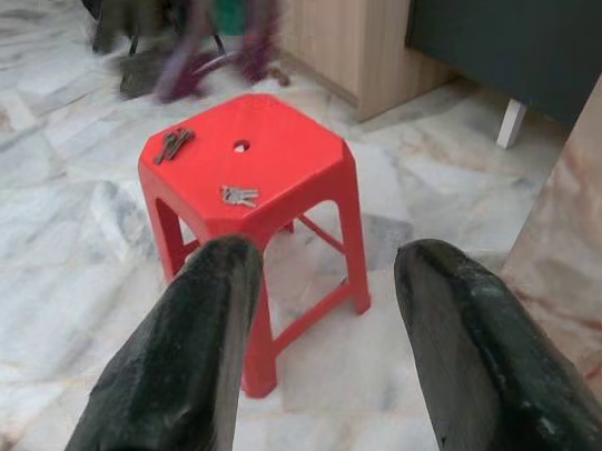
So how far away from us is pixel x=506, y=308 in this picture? 67 mm.
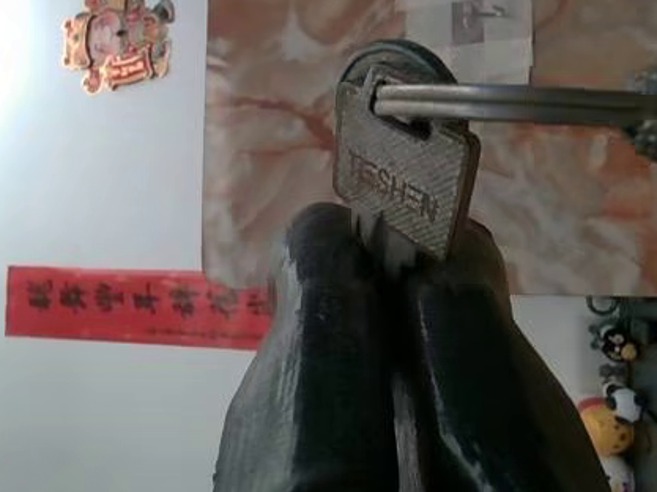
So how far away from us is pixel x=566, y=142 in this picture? 442 mm.
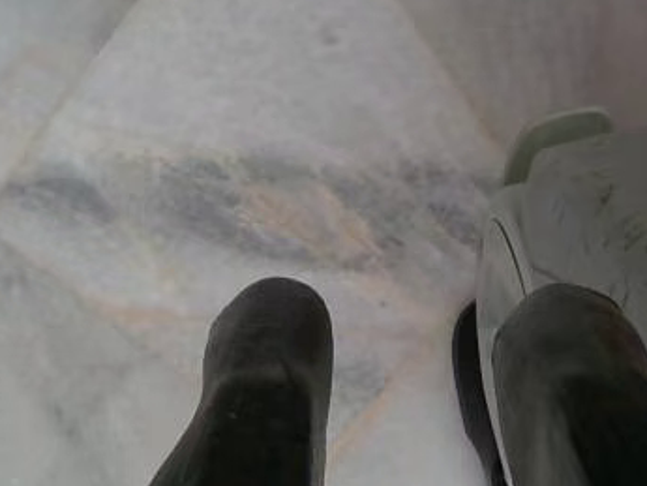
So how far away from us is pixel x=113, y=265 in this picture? 573 mm.
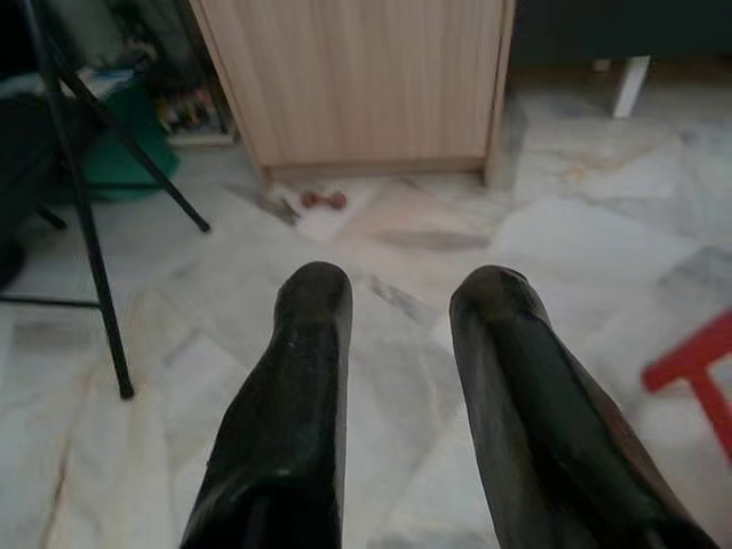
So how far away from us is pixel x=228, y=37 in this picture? 864 mm.
